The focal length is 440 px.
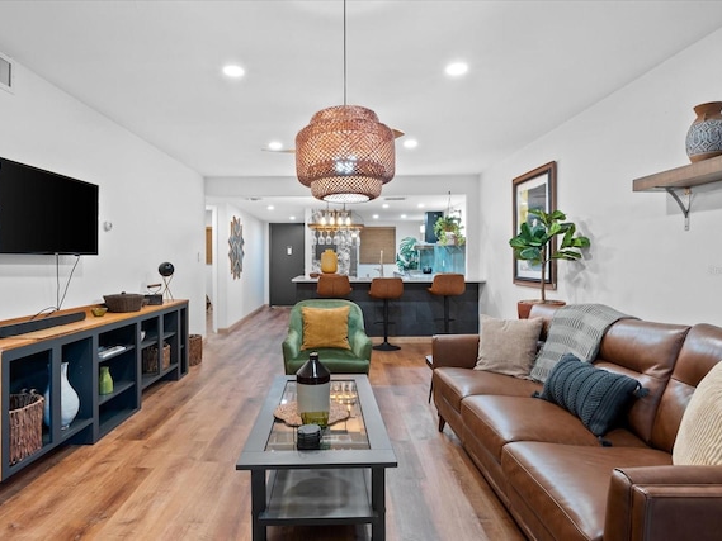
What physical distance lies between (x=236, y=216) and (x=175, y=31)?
5.85 metres

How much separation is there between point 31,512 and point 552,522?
231cm

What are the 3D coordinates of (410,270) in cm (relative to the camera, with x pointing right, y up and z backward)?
(106, 0, -944)

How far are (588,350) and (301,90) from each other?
2.60 m

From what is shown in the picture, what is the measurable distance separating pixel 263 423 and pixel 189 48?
7.22 ft

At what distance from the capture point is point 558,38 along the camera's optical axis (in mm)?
2555

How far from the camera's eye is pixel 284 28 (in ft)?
7.85

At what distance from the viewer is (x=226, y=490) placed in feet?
7.44

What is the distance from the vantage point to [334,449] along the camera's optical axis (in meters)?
1.80

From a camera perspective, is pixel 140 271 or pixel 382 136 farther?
pixel 140 271

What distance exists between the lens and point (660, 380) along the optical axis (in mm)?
2027

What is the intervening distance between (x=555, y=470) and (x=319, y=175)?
63.5 inches

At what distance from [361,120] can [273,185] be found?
459cm

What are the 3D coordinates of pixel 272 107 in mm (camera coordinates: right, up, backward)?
(-735, 1350, -3584)

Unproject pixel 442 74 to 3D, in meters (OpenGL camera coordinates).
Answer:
(0.56, 1.35, -3.02)

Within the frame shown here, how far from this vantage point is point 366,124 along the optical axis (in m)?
2.12

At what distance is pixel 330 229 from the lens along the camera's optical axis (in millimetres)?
8745

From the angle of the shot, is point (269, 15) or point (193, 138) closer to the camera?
point (269, 15)

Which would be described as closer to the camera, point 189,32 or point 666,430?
point 666,430

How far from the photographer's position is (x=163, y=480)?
236 centimetres

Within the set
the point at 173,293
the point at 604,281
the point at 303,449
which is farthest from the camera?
the point at 173,293

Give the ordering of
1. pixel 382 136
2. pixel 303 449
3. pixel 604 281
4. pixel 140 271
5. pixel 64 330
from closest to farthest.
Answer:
pixel 303 449 < pixel 382 136 < pixel 64 330 < pixel 604 281 < pixel 140 271

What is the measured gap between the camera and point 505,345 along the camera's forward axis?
3.02 metres
